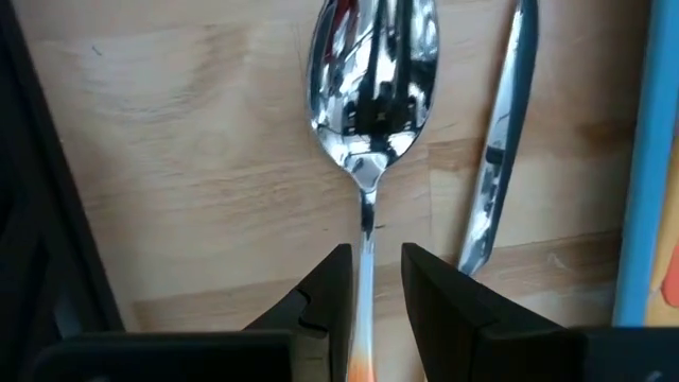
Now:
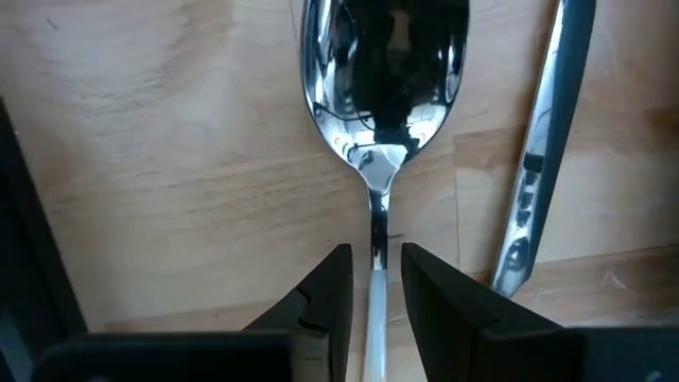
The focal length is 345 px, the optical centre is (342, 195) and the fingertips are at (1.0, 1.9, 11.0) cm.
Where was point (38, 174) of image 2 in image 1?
[79, 174]
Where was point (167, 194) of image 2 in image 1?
[189, 192]
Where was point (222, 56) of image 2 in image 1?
[238, 79]
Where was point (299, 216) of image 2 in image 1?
[300, 211]
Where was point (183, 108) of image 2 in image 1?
[205, 120]
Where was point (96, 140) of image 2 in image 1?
[130, 147]
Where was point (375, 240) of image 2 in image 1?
[364, 230]
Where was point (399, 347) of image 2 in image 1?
[384, 319]
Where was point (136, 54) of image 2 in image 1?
[167, 76]
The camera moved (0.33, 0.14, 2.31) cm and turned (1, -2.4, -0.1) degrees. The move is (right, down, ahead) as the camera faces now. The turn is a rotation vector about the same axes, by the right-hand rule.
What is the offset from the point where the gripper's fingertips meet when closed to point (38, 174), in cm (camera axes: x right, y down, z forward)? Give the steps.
In image 1: (79, 174)
Lens distortion: small
Without the rotation = (79, 174) rotated by (-1, 2.4, 0.1) degrees = (101, 180)
Shift in x = 101 - 38 = 63 px
Pixels from centre = 101 - 342 = -241 px
Depth = (focal length × move right - pixels from centre × move ahead) / shift = (345 × 0.33 - (-241) × 2.31) / 63 = (113.85 - (-556.71)) / 63 = 670.56 / 63 = 10.6 cm
Right of the camera ≈ -9.5 cm
Down from the camera ≈ -0.6 cm
Offset = (right, down, depth) - fingertips = (-9.5, -0.6, 10.6) - (1.0, 1.9, 11.0) = (-10.5, -2.5, -0.4) cm
If I closed now, would that point be between the fingertips? no
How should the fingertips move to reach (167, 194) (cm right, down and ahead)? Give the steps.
In image 1: (189, 192)
Lens distortion: small
Without the rotation = (189, 192) rotated by (-1, 2.4, 0.1) degrees = (206, 198)
Shift in x = 206 - 167 = 39 px
Pixels from centre = 206 - 342 = -136 px
Depth = (focal length × move right - pixels from centre × move ahead) / shift = (345 × 0.33 - (-136) × 2.31) / 39 = (113.85 - (-314.16)) / 39 = 428.01 / 39 = 11.0 cm
Right of the camera = (x - centre x) × depth / focal length = (167 - 342) × 11.0 / 345 = -5.6 cm
Down from the camera = (y - centre y) × depth / focal length = (194 - 195) × 11.0 / 345 = 0.0 cm
Offset = (right, down, depth) - fingertips = (-5.6, 0.0, 11.0) - (1.0, 1.9, 11.0) = (-6.6, -1.9, 0.0) cm
If I closed now, would that point be between the fingertips? no
